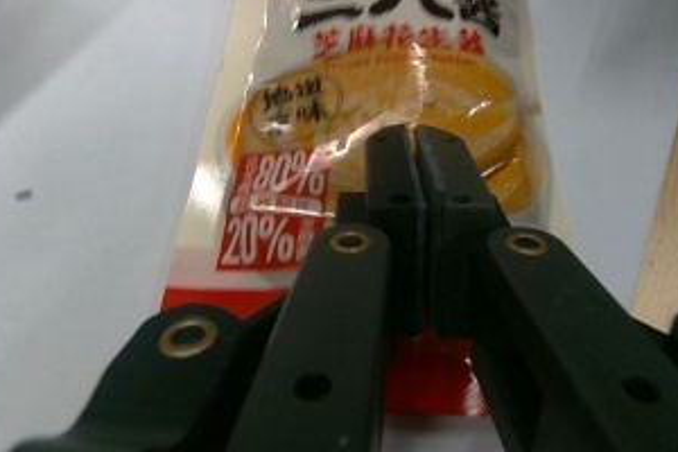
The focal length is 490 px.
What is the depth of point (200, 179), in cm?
11.9
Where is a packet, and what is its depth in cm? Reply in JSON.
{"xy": [383, 41], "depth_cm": 12.8}
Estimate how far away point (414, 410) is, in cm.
9.5
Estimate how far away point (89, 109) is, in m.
0.131
